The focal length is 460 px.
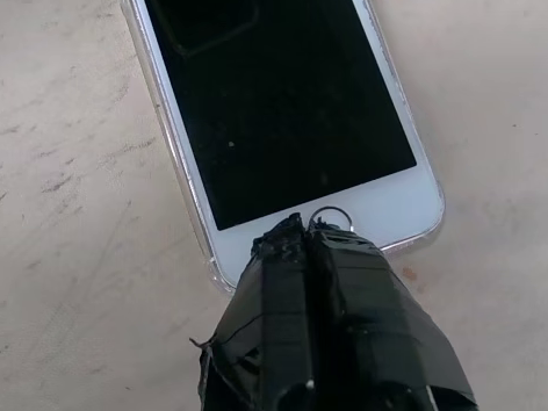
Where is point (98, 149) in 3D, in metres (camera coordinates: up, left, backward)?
(0.014, 0.045, -0.115)

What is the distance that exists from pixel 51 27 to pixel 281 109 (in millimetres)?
66

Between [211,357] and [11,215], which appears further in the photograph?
[11,215]

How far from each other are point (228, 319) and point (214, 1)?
0.277ft

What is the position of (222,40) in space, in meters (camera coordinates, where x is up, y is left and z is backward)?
(0.042, 0.013, -0.115)

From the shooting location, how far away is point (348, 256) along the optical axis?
7.9 centimetres

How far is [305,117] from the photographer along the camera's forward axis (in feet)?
0.373

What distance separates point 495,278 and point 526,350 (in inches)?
0.74

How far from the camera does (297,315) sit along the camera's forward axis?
6.5 centimetres

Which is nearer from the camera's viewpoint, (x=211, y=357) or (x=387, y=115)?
(x=211, y=357)

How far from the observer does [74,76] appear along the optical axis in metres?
0.118

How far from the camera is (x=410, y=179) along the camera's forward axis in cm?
11.4

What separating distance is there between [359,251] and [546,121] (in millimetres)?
74

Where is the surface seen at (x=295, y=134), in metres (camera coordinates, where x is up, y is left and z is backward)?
(0.018, -0.005, -0.113)

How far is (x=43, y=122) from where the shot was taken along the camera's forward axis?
11.6cm

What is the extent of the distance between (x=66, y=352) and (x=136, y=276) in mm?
24

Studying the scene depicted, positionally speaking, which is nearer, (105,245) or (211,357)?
(211,357)

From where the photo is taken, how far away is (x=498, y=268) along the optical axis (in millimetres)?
114

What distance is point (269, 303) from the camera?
0.068m

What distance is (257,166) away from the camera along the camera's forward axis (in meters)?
0.112

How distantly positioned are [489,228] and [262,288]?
71 millimetres
